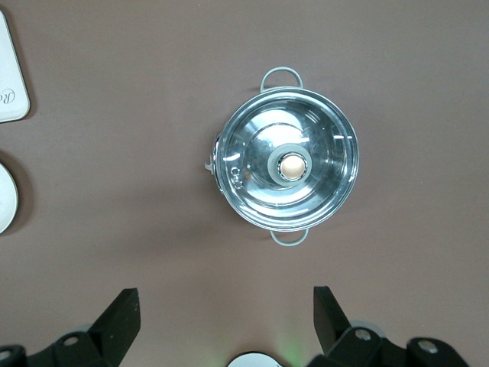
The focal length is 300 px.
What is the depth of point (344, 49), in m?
0.59
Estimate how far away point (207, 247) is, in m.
0.65
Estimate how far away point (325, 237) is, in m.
0.65
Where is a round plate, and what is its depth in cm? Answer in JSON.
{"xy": [9, 196], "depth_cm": 61.1}
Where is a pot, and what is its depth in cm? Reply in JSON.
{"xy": [284, 164], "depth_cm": 44.3}
